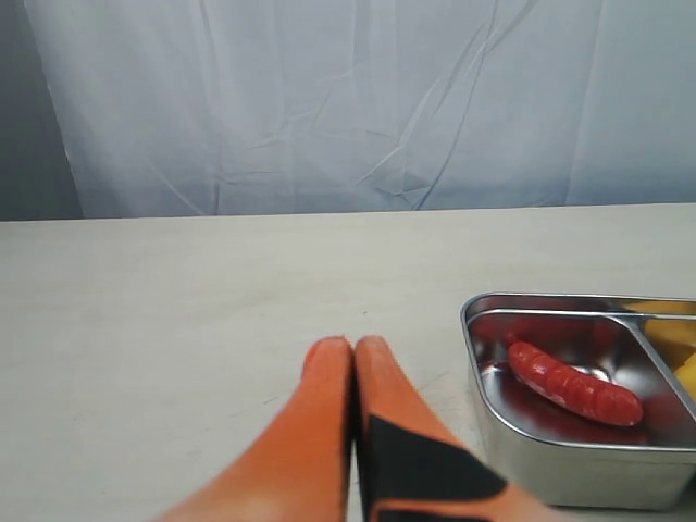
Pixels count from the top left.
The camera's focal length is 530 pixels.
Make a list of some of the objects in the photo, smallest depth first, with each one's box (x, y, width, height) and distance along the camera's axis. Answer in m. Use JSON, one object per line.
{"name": "metal tray", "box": [461, 294, 235, 216], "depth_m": 0.298}
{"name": "red sausage", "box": [508, 341, 135, 85], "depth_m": 0.377}
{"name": "yellow object", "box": [674, 355, 22, 45], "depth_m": 0.395}

